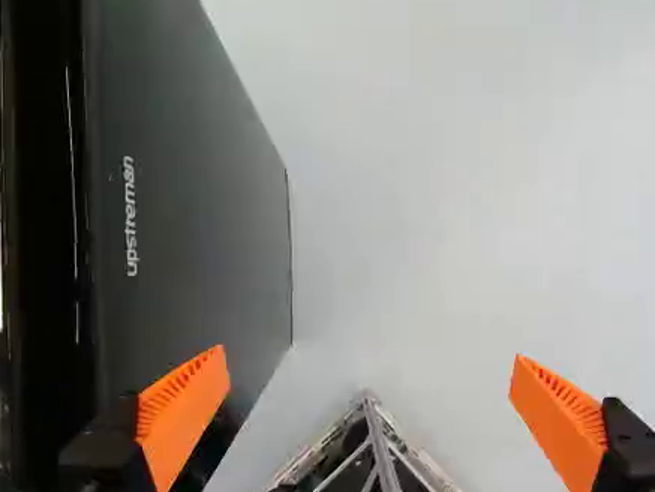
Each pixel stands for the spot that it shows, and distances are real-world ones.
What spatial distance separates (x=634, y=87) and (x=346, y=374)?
1193 mm

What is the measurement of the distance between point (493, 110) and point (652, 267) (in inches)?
26.66

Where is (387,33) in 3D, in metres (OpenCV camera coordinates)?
(0.168, -0.576, 1.026)

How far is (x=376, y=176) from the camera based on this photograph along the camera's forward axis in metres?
1.000

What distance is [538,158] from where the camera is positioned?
994 mm

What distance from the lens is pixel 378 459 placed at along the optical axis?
0.560 m

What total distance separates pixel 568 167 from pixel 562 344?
0.518 m

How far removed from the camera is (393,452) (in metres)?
0.621

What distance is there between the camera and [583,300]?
958 mm

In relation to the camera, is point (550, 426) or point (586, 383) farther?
point (586, 383)

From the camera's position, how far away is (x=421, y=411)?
932 mm

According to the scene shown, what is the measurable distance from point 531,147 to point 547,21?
1.205ft

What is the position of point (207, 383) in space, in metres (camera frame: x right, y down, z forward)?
(-0.052, 0.061, 0.159)

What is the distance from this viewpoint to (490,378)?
93.9 centimetres

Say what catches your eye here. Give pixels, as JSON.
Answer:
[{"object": "fridge door", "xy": [212, 215]}]

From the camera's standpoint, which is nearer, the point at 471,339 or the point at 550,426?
the point at 550,426

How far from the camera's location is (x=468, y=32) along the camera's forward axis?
1.023 metres
